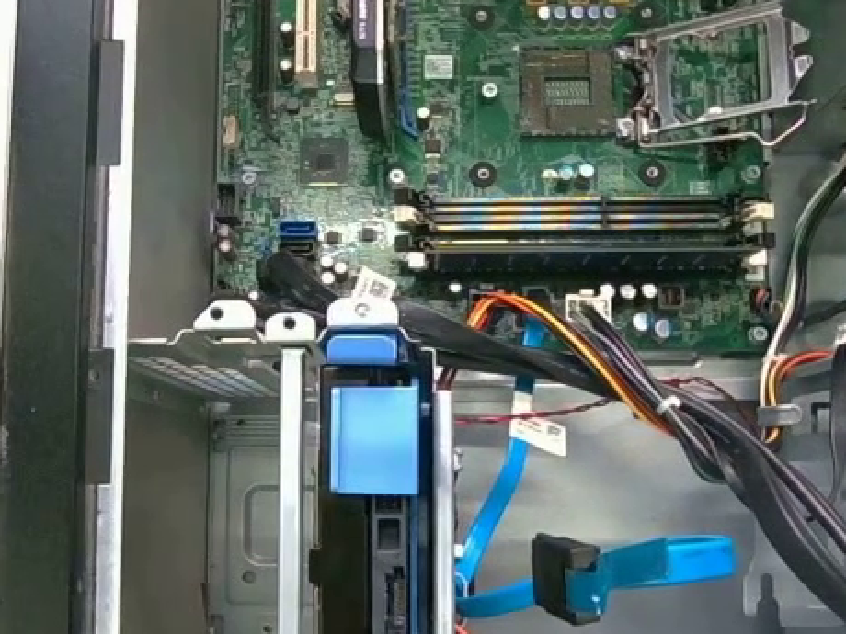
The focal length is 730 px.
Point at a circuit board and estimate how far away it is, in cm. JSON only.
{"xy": [510, 92], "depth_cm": 32.8}
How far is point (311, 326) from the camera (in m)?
0.18
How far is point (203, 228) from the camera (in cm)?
30.3
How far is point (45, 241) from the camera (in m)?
0.17
